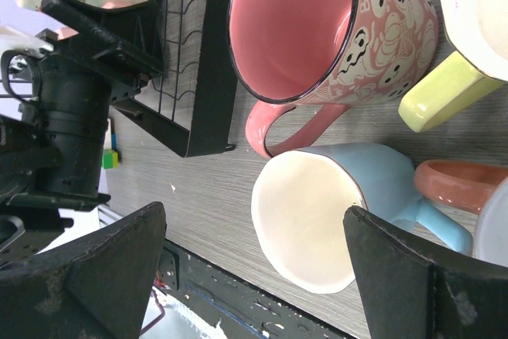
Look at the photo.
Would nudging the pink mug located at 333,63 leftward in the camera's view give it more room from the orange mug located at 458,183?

yes

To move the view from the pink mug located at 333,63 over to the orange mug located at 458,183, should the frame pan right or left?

right

